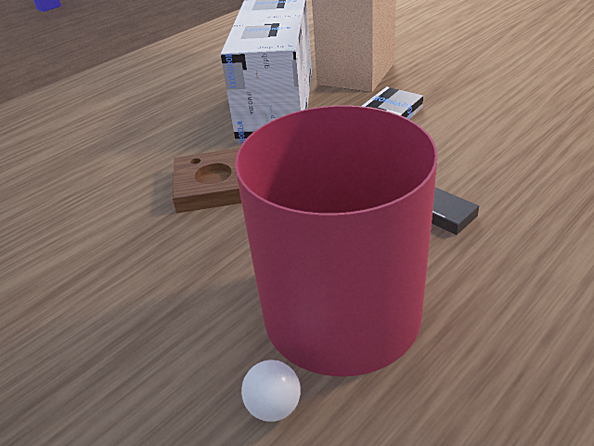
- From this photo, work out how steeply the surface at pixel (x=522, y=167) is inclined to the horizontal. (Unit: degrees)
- 0 degrees
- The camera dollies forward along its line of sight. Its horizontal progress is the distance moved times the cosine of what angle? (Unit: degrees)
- 39 degrees
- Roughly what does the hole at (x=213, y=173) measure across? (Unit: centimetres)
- 4.3 centimeters
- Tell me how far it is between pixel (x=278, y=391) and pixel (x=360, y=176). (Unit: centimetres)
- 19.2 centimeters
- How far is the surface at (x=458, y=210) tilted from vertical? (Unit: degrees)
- 90 degrees
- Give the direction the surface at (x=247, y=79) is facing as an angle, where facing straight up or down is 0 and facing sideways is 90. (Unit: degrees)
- 90 degrees
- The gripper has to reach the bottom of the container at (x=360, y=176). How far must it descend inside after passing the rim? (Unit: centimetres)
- 16.0 centimeters
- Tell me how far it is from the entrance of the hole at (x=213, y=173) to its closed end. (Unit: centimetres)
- 1.0 centimeters
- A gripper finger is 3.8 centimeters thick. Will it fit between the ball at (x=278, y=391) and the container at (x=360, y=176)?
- no
